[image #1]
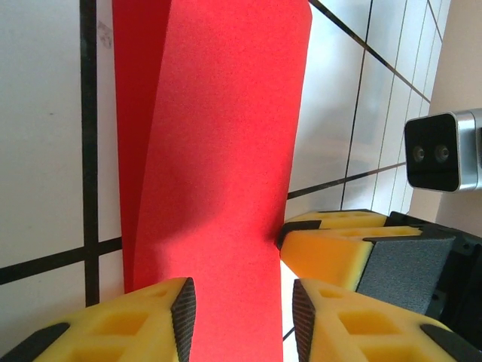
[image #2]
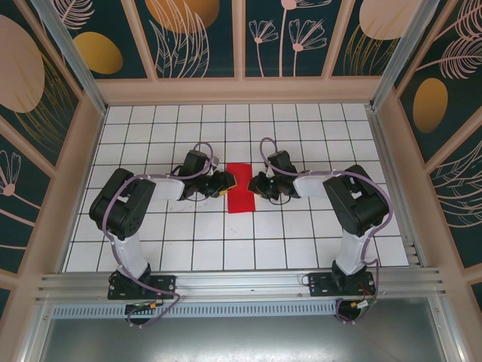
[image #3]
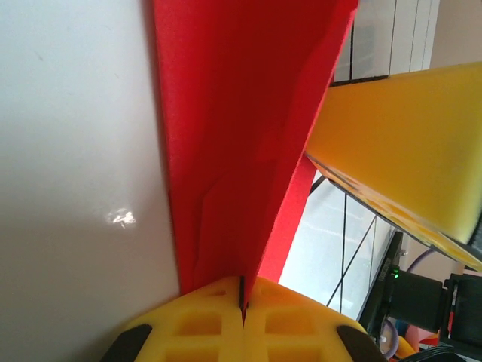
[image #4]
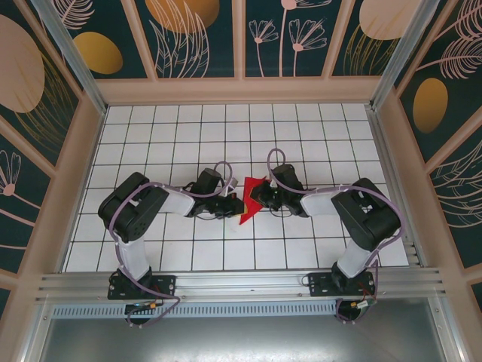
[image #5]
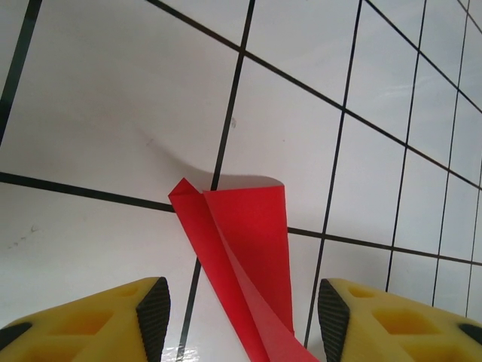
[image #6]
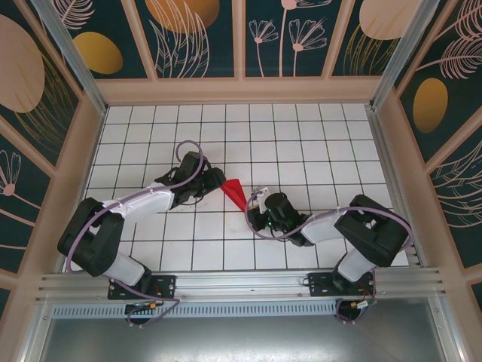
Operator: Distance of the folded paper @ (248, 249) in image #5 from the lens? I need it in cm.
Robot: Roughly 18.2 cm from the viewpoint.
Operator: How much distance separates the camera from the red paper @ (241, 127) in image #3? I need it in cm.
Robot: 7.7 cm or so.
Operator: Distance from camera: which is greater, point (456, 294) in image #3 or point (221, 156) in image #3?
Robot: I'd go with point (456, 294) in image #3.
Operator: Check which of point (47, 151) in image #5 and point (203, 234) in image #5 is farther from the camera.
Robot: It would be point (203, 234) in image #5.
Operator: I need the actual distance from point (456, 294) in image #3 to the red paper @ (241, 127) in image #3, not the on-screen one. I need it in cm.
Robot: Somewhere around 38.7 cm.
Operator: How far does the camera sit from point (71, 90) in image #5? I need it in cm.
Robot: Close to 13.0 cm.
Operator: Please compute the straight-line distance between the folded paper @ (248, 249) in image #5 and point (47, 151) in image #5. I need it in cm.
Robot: Somewhere around 11.7 cm.
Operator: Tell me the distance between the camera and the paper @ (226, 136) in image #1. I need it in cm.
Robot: Maybe 11.2 cm.
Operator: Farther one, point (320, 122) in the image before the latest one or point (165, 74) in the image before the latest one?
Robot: Point (320, 122) in the image before the latest one is further.
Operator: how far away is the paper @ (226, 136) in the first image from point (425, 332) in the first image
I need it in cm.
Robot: My estimate is 8.3 cm.
